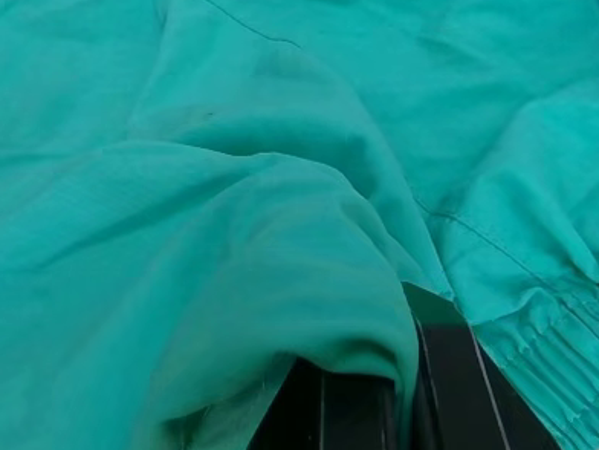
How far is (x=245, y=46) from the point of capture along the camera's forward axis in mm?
226

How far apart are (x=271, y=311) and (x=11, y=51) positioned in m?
0.244

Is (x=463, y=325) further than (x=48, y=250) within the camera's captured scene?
No

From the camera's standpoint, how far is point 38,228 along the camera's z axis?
17.7 centimetres

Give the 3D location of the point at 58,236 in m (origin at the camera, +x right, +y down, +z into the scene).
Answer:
(-0.068, 0.003, 0.176)

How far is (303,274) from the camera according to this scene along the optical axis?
0.074 meters

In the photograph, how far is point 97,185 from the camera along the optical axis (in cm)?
17.4

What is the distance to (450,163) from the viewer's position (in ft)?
0.530

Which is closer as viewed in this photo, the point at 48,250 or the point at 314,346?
the point at 314,346

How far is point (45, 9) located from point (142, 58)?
62 millimetres

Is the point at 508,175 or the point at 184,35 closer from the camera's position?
the point at 508,175

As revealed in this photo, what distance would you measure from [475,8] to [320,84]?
0.199 feet

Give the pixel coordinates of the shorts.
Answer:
(237, 187)

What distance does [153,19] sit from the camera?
255 mm

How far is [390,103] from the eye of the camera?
0.186m

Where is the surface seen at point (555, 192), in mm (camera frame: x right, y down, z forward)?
(60, -8, 137)

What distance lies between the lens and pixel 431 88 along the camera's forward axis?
0.612 feet
